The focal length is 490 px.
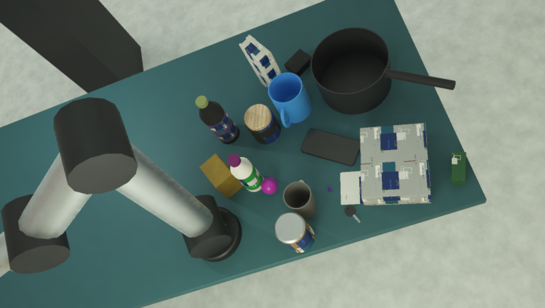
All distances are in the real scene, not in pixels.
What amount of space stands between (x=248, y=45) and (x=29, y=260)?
2.297 ft

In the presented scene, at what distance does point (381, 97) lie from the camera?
49.71 inches

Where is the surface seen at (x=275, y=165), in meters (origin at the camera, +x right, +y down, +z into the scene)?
(0.008, 0.030, 1.302)

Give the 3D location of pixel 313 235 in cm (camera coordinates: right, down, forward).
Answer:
(10.1, 19.8, 118.3)

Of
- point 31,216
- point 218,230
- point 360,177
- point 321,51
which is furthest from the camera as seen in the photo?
point 321,51

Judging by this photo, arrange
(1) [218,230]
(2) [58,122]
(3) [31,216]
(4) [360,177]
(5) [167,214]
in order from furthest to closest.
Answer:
(4) [360,177]
(1) [218,230]
(5) [167,214]
(3) [31,216]
(2) [58,122]

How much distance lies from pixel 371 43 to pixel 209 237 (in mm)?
660

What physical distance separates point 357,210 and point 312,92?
36.7 cm

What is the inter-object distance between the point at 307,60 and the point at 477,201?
58.5cm

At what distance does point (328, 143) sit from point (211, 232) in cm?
38.4

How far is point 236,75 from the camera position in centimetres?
145.9

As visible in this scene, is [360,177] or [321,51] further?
[321,51]

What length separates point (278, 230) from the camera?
1.111 m

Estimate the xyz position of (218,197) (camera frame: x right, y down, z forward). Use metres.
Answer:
(-0.147, 0.119, 1.313)

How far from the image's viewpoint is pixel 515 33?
1931 millimetres

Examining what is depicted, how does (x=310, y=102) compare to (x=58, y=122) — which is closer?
(x=58, y=122)

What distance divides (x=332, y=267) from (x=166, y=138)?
77.9cm

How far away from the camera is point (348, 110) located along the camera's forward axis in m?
1.278

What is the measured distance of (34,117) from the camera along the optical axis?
1634 millimetres

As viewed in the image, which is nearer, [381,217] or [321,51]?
[381,217]

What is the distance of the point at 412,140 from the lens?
115.2 cm

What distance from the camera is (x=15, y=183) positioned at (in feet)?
5.059

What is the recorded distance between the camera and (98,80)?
2087mm
